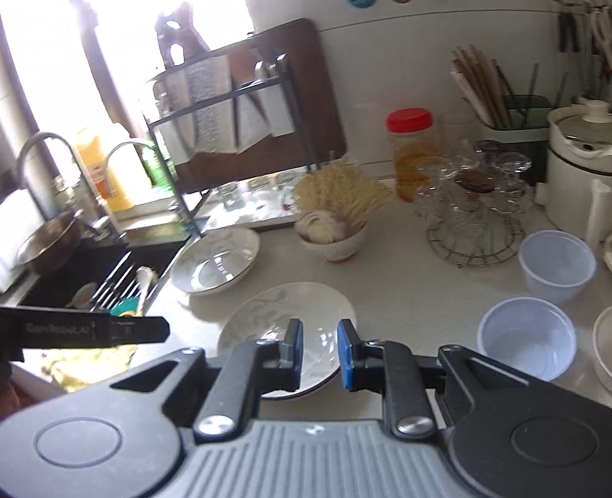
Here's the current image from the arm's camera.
Where along the depth axis is point (465, 81), counting from the camera (centimeters)?
Around 48.2 cm.
What distance separates point (275, 281) from the camera (centimeters)?
Around 57.3 cm.
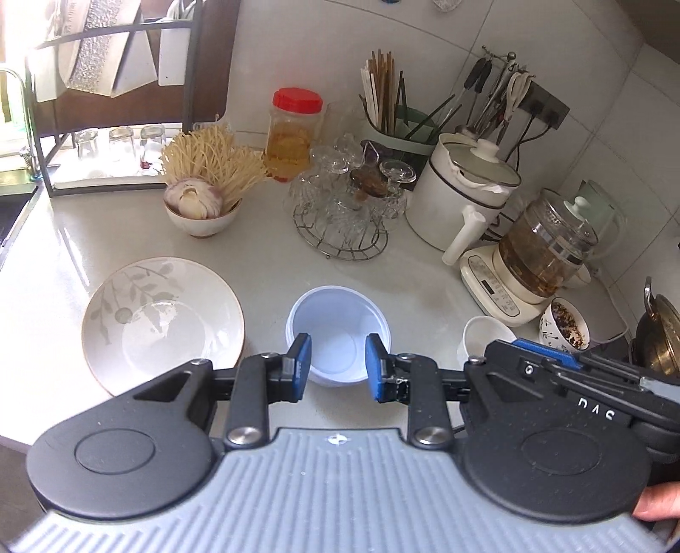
Where along the depth axis is the white pot at (465, 192), counting from the camera (centimeters)?
Around 50.6 cm.
What distance separates the counter at (264, 263) from the camera (centimeters)?
Around 45.7 cm.
